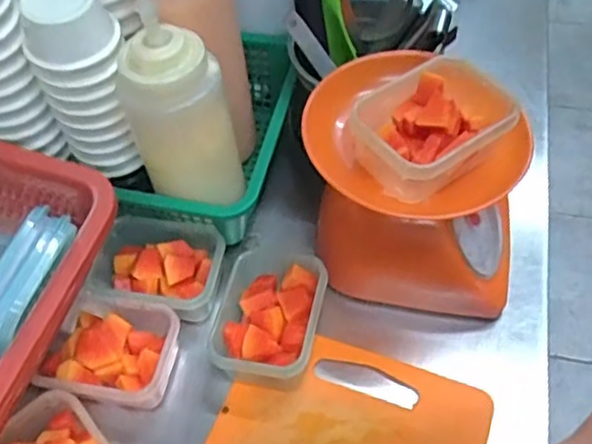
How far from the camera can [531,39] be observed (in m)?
0.77

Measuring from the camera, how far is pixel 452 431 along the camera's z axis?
0.49 meters

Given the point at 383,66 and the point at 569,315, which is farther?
the point at 569,315

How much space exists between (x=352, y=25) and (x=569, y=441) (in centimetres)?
39.2

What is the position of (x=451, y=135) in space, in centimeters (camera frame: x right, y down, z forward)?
(11.3, -6.3, 46.6)

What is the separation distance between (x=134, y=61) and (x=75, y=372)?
237 millimetres

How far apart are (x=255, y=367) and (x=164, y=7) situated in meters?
0.28

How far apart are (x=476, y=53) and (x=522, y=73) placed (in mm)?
56

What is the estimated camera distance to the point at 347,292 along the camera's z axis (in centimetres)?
56.0

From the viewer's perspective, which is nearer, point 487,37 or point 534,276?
point 534,276

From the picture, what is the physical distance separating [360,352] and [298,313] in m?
0.06

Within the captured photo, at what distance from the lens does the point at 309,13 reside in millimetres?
564

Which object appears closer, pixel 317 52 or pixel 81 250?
pixel 81 250

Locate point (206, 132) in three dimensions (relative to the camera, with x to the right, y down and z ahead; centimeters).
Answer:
(-7.2, -7.2, 52.0)

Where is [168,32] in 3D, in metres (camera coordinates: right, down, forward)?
(-0.093, -0.138, 0.470)

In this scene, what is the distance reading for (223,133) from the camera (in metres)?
0.53

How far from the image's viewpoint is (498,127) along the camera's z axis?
0.43 metres

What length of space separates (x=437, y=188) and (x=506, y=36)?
39.4 cm

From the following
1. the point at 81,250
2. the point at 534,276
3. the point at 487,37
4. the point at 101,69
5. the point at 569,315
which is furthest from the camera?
the point at 569,315

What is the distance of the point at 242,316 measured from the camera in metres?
0.53

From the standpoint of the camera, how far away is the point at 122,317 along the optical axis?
1.735 feet

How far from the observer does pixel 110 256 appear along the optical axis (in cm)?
57.7

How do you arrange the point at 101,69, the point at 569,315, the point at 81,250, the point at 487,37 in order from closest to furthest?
the point at 81,250, the point at 101,69, the point at 487,37, the point at 569,315
